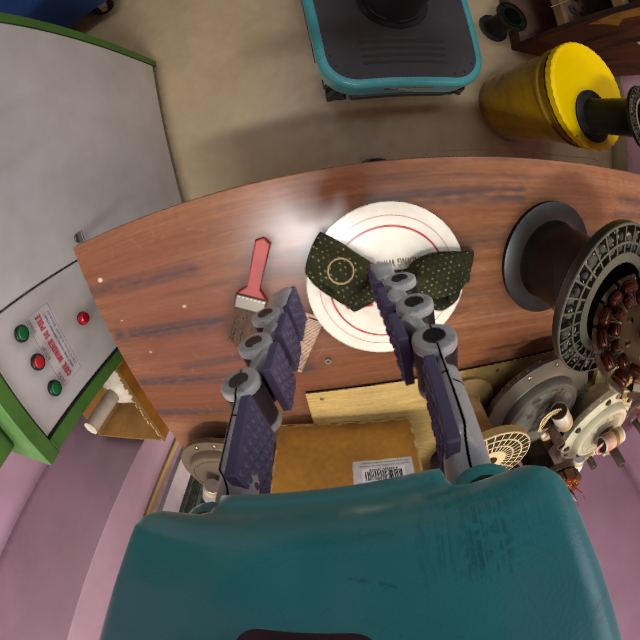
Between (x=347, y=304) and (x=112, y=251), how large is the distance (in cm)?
28.1

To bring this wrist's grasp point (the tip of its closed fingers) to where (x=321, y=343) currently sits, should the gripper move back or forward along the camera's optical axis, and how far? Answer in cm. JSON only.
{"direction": "forward", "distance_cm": 19.7}

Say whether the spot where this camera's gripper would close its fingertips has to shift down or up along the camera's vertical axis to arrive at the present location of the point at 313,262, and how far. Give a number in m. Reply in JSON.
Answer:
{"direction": "up", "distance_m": 0.050}

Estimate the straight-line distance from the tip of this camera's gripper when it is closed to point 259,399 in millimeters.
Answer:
66

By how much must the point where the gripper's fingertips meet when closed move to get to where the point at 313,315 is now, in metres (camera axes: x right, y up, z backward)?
(-0.015, 0.000, -0.174)

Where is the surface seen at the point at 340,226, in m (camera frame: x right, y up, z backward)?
(0.019, 0.088, -0.271)

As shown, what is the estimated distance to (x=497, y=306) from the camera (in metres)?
0.316

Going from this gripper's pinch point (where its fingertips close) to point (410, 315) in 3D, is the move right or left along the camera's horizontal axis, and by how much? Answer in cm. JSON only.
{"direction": "right", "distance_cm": 2.4}

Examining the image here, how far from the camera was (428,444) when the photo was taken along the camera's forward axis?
1.437 ft

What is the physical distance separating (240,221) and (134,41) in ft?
3.979

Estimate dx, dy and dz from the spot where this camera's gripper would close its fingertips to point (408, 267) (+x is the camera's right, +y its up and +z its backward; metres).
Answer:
(0.077, 0.045, -0.128)

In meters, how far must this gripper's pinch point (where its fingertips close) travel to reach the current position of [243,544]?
0.121

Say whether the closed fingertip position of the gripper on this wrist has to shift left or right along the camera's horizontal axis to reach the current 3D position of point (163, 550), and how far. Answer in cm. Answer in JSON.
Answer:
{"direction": "left", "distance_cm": 3.6}

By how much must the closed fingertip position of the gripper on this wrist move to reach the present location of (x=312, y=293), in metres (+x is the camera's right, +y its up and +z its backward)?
(-0.016, 0.022, -0.157)

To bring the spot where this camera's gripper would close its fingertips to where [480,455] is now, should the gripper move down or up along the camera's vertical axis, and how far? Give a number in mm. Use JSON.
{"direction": "down", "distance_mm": 37}

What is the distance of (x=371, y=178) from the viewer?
25.3 cm

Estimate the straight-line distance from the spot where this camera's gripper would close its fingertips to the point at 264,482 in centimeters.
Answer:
9.1

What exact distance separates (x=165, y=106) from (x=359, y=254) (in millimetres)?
1067

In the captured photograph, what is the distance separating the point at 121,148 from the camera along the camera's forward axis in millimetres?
604

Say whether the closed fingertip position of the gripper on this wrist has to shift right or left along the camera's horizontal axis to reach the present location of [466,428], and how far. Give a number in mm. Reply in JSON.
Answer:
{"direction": "right", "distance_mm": 25}
